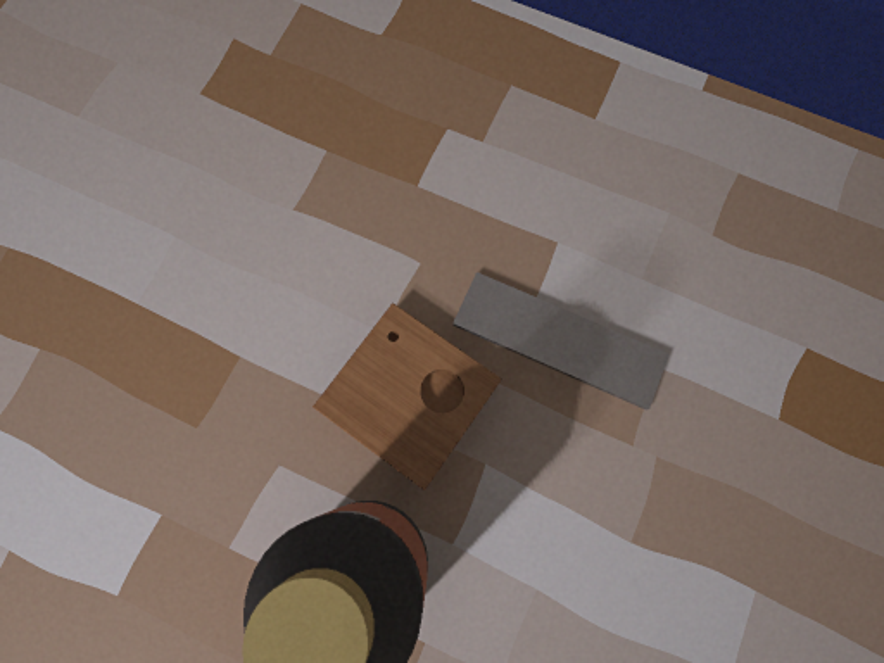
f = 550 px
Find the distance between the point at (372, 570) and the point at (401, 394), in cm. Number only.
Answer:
10
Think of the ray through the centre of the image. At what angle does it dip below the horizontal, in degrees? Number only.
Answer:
76
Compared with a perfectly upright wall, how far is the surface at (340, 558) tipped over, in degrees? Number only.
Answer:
32
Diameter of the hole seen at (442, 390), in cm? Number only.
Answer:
2
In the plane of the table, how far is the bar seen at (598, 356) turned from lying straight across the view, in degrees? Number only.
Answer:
24
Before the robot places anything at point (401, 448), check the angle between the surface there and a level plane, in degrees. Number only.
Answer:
0
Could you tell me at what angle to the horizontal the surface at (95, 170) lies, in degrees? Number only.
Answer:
0
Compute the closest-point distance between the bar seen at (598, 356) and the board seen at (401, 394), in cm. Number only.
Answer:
1
